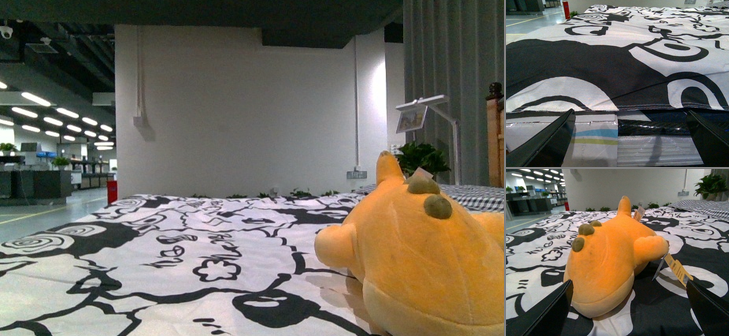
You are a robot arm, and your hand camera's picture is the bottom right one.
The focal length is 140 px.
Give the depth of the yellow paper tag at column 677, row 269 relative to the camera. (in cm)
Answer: 25.0 centimeters.
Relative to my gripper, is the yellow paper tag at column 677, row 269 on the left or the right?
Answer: Right.
